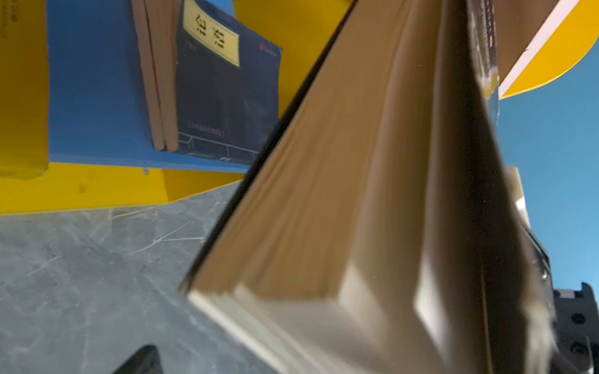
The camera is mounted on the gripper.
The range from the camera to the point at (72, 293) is 378 millimetres.
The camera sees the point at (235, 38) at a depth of 378 millimetres.
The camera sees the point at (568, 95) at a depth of 657 millimetres.
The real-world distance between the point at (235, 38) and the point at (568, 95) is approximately 618 millimetres.
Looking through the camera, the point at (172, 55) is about 285 millimetres away.
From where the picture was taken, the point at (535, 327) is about 71 millimetres away.
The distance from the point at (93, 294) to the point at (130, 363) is 343 millimetres.
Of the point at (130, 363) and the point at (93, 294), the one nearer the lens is the point at (130, 363).
